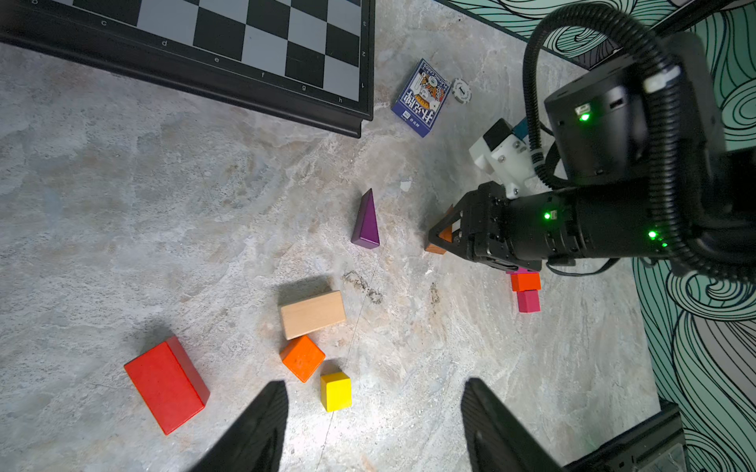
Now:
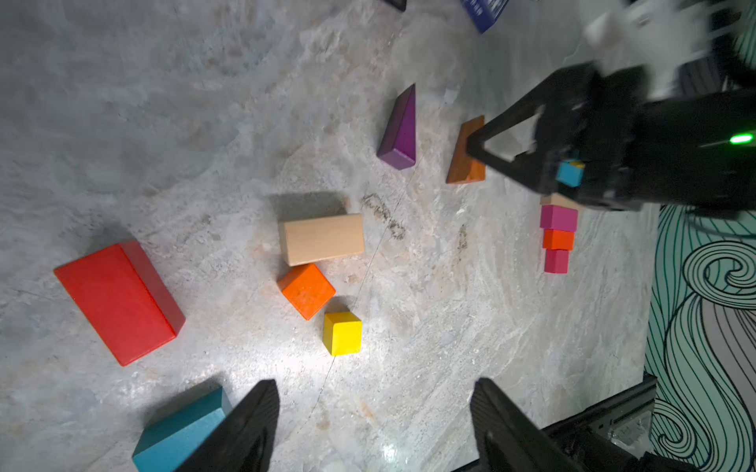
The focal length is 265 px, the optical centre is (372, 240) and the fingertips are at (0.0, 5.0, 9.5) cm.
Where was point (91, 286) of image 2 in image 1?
[147, 374]
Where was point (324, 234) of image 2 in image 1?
[311, 311]
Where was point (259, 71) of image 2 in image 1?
[258, 201]
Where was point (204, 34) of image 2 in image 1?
[220, 185]
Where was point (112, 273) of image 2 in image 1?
[161, 363]
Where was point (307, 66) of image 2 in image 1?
[292, 189]
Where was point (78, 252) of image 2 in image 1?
[136, 350]
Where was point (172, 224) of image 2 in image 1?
[200, 319]
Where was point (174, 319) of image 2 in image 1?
[203, 394]
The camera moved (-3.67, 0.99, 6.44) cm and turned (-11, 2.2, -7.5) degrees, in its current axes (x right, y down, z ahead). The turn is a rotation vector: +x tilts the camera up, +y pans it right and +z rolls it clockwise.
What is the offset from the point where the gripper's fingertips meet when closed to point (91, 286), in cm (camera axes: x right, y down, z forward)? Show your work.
Same point in image 1: (147, 374)
Lens distortion: small
Without the rotation = (147, 374) rotated by (11, -2.2, 7.5) degrees = (132, 289)
Parallax in x = 132 - 91 = 41 px
Pixels from centre = 132 - 372 = -240 px
Depth = (focal length * move right - pixels from centre * move ahead) / parallax = (265 * (-3.67) - (-240) * 6.44) / 41 = (-972.55 - (-1545.6)) / 41 = 573.05 / 41 = 14.0 cm
Right of the camera ~ -14.9 cm
Down from the camera ~ 2.3 cm
From the fingertips = (right, down, depth) - fingertips = (-14.9, 2.3, 14.0) - (0.0, 5.0, 9.5) = (-14.9, -2.7, 4.5) cm
Would the fingertips close on that exact spot? no
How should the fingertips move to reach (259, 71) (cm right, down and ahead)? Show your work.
Same point in image 1: (258, 201)
Lens distortion: small, but non-square pixels can throw off triangulation
Estimated depth ~ 19.2 cm
Right of the camera ~ -8.2 cm
Down from the camera ~ -11.5 cm
From the fingertips = (right, down, depth) - fingertips = (-8.2, -11.5, 19.2) - (0.0, 5.0, 9.5) = (-8.2, -16.5, 9.7) cm
Would the fingertips close on that exact spot? no
